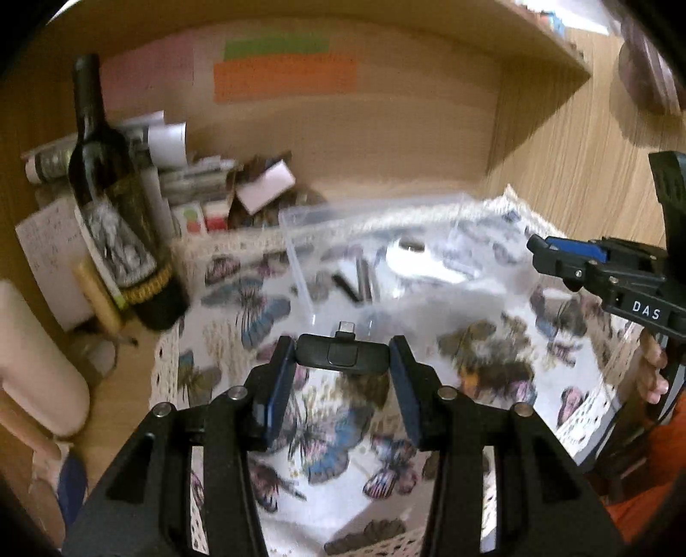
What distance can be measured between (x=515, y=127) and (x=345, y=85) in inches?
13.45

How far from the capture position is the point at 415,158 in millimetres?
432

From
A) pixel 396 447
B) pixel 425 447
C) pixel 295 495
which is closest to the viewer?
pixel 425 447

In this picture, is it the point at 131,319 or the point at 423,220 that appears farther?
the point at 423,220

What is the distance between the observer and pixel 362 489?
0.131 metres

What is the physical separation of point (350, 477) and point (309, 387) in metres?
0.079

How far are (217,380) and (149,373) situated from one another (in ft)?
0.276

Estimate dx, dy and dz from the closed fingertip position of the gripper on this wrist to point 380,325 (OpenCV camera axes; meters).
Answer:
(0.036, 0.012, 0.115)

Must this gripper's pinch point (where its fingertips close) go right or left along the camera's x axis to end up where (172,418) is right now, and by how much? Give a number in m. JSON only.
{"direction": "left", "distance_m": 0.051}

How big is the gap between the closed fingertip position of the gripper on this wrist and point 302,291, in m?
0.059

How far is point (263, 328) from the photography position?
237 mm

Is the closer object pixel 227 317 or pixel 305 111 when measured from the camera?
pixel 227 317

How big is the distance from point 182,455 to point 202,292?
0.806ft

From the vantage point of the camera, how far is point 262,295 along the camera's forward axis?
26.7 cm

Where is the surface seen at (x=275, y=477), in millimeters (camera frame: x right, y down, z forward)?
(-45, 136, 135)

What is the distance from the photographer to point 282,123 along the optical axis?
12.83 inches

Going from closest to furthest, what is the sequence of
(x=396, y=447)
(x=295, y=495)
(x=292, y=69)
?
(x=295, y=495)
(x=396, y=447)
(x=292, y=69)

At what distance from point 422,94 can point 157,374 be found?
0.535 m

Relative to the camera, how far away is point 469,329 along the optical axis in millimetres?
241

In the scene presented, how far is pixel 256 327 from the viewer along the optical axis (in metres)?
0.238

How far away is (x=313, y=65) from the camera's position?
0.924 ft

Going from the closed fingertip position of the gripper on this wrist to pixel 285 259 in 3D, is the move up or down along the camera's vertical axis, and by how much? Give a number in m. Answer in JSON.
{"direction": "up", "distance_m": 0.055}

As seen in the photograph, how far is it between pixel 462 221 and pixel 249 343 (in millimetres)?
388

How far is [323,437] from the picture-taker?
0.162 m

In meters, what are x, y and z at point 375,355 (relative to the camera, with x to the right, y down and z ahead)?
(0.015, 0.037, 0.118)

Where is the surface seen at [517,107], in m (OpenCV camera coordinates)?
(0.340, -0.329, 0.347)
